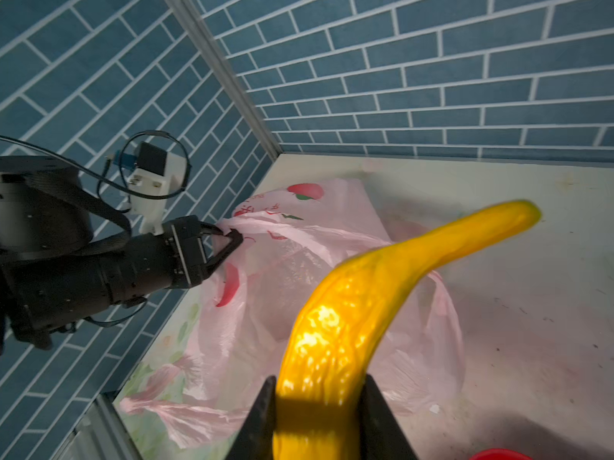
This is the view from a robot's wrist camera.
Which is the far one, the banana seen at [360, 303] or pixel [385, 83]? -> I think pixel [385, 83].
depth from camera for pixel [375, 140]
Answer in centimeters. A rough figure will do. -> I'd say 62 cm.
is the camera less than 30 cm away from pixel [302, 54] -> No
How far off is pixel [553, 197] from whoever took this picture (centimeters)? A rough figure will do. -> The depth is 39 cm.
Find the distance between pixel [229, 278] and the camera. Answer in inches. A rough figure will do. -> Its depth is about 13 in.
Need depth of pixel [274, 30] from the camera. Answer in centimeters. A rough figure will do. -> About 53 cm.
